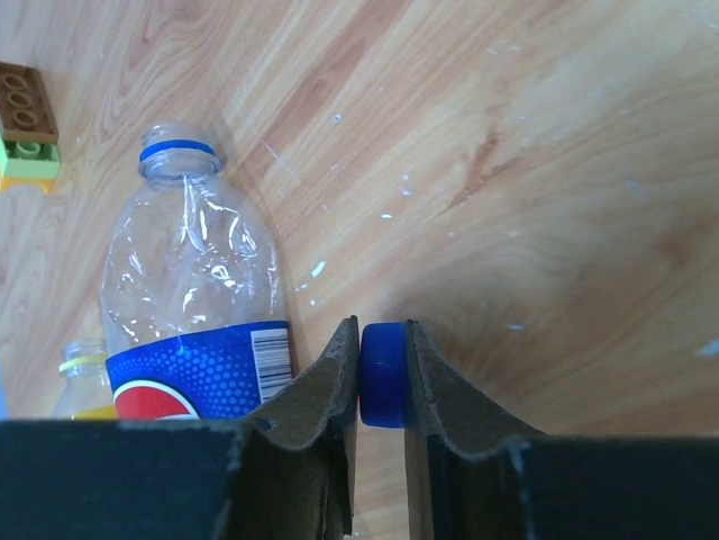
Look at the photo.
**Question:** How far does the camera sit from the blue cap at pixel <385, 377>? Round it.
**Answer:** Seen from the camera, the blue cap at pixel <385, 377> lies at a depth of 13 cm.

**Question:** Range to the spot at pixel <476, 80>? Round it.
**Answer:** Measured from the camera, the spot at pixel <476, 80> is 13 cm away.

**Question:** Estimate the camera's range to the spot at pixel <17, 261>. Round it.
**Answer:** The depth of the spot at pixel <17, 261> is 46 cm.

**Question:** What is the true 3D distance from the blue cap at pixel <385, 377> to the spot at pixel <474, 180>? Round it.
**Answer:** Measured point to point, the blue cap at pixel <385, 377> and the spot at pixel <474, 180> are 6 cm apart.

